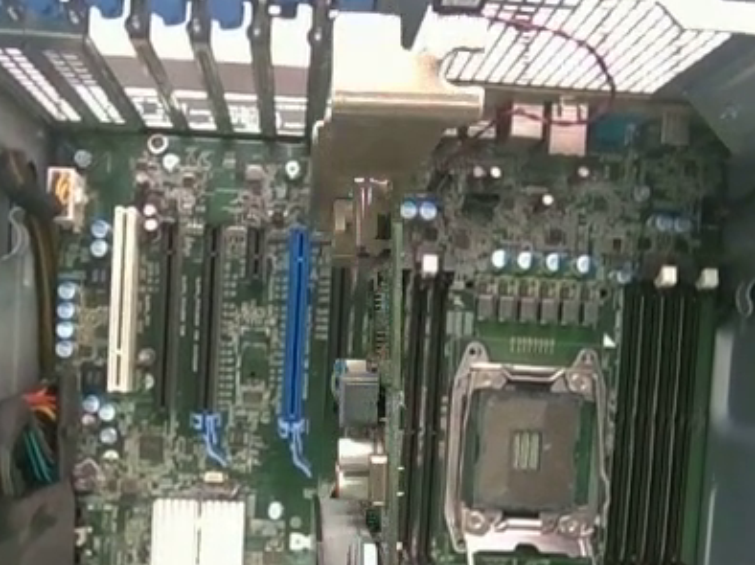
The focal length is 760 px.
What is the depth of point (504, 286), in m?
0.37
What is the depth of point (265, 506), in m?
0.37
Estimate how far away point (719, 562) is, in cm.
36.1
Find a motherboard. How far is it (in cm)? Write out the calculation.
Pixel: (202, 541)
Endpoints: (82, 398), (705, 419)
Size in the image = sqrt((705 - 82)**2 + (419 - 398)**2) = 623 px
True size ~ 30.4 cm
Depth = focal length * true size / size in the image = 760 * 30.4 / 623 = 37.1 cm
